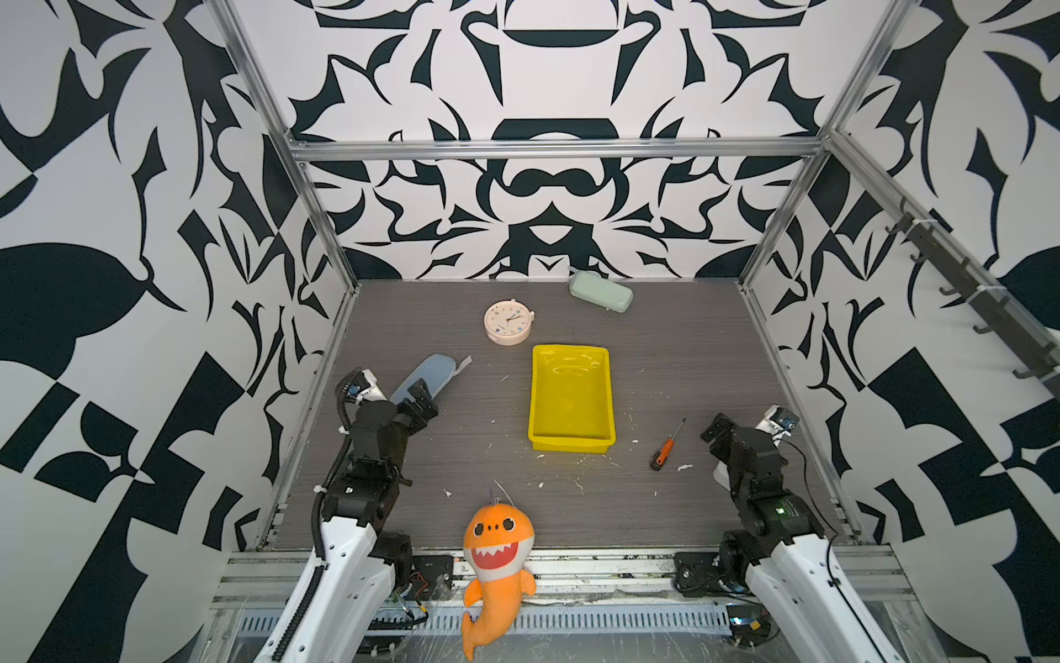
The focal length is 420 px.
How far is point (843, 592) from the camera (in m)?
0.503
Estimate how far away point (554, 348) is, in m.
1.014
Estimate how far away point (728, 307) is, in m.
1.217
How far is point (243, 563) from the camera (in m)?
0.785
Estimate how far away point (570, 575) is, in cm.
76.7
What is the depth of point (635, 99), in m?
0.890
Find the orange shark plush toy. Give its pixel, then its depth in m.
(499, 538), 0.716 m
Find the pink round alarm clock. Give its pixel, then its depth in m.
(508, 322), 1.102 m
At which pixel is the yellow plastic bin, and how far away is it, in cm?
(571, 401), 99.4 cm
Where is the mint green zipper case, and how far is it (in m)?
(616, 296), 1.174 m
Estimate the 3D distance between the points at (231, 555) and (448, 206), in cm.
87.3
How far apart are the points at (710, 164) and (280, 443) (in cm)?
119.4
